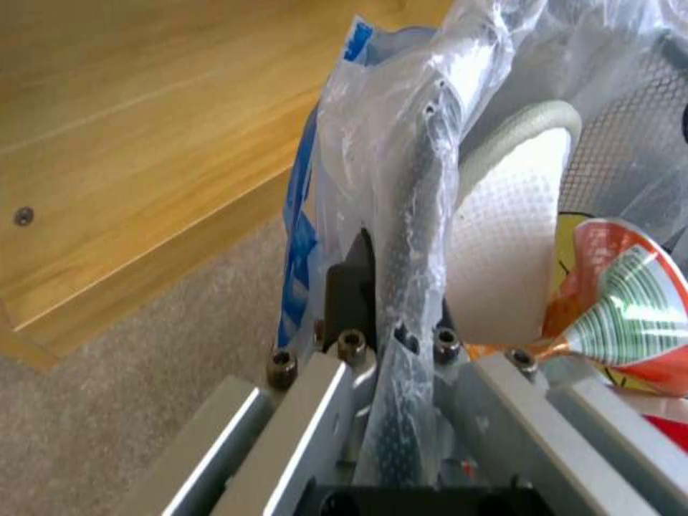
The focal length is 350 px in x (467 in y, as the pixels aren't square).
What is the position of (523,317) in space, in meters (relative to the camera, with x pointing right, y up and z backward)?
(0.083, -0.020, -0.159)

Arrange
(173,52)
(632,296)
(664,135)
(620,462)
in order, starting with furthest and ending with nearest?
(173,52) → (664,135) → (632,296) → (620,462)

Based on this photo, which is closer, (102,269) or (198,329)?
(102,269)

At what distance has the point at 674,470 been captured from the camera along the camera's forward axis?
0.209ft

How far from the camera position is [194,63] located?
0.416m

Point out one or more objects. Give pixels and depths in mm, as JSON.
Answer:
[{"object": "orange-red wrapper", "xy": [616, 308], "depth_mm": 115}]

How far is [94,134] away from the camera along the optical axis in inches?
13.54

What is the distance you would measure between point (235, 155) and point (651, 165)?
354 mm

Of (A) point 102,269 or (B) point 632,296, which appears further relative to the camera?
(A) point 102,269

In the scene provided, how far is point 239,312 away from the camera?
0.410 metres

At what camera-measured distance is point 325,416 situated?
0.078 m

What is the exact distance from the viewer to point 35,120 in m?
0.328

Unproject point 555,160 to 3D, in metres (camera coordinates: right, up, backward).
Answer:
(0.093, 0.033, -0.151)

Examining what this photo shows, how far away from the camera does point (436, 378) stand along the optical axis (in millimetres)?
96

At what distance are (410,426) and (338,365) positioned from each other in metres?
0.021

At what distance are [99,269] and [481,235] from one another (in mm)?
311

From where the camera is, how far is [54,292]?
0.932ft

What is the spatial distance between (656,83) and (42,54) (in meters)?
0.495
